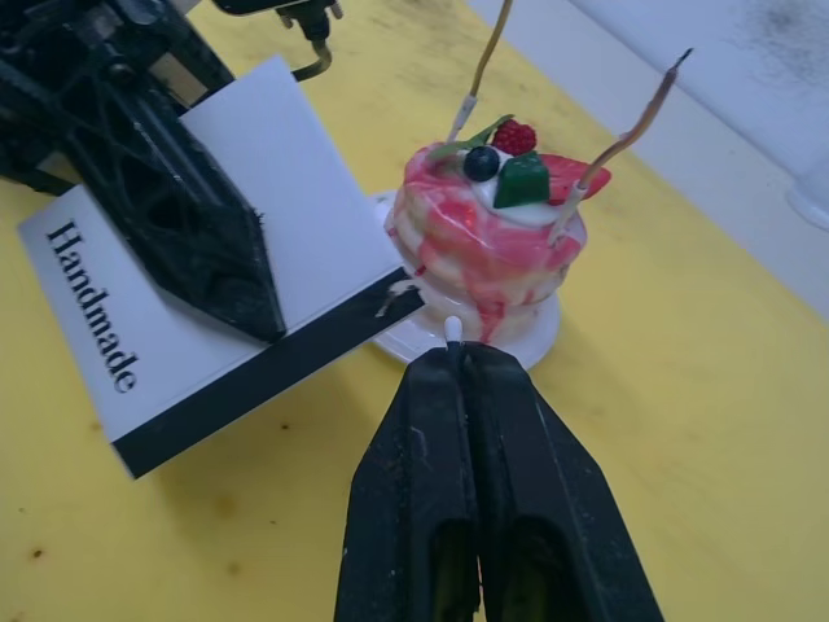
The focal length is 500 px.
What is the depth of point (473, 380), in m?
0.082
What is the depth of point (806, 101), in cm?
55.5
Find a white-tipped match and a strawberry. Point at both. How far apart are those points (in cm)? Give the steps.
White-tipped match: at (454, 327), depth ≈ 11.0 cm
Strawberry: at (513, 136), depth ≈ 20.8 cm
Gap in the image plane ≈ 8.3 cm
Depth gap = 20.8 - 11.0 = 9.8 cm
Straight-line distance = sqrt(gap in the image plane^2 + depth gap^2) = sqrt(8.3^2 + 9.8^2) = 12.8 cm
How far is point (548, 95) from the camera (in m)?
0.450
